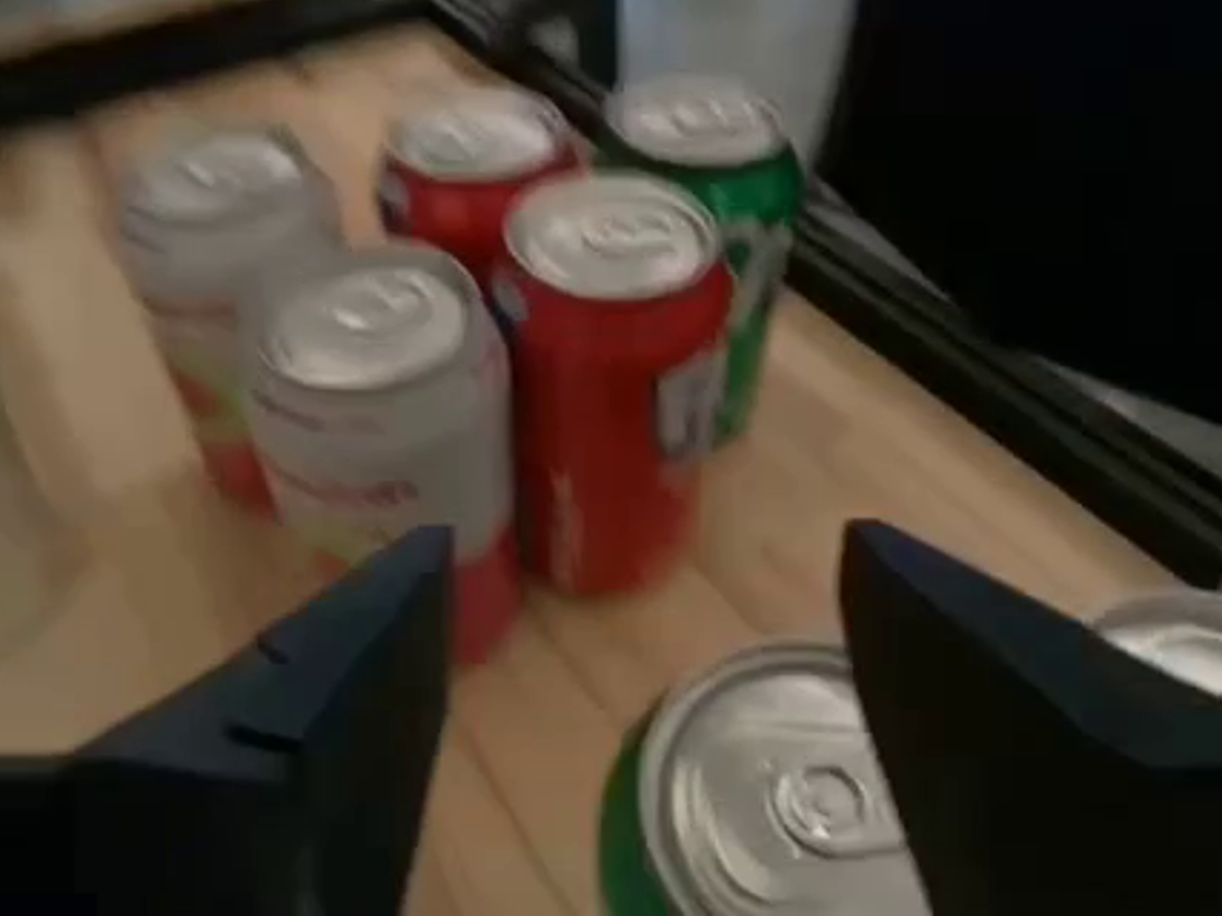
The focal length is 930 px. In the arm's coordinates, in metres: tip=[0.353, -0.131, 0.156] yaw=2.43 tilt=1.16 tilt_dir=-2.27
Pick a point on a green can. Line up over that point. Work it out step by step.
Green can: at (765, 788)
Going straight down, the gripper lands at: (618, 750)
Gap right in the picture ≈ 0.021 m
Gap up in the picture ≈ -0.008 m
Picture right, in the arm's axes = (cos(yaw), sin(yaw)) = (cos(2.43), sin(2.43)) = (-0.757, 0.653)
Picture up, in the arm's axes = (-sin(yaw), cos(yaw)) = (-0.653, -0.757)
Move = gap right × picture right + gap up × picture up = 0.021 × (-0.757, 0.653) + (-0.008) × (-0.653, -0.757) = (-0.011, 0.020) m
New position = tip + move = (0.353, -0.131) + (-0.011, 0.020) = (0.342, -0.111) m
Length of the move = √((-0.011)² + 0.020²) = 0.023 m
Lined up already (within 0.02 m)? 0.023 ≥ 0.02, so no
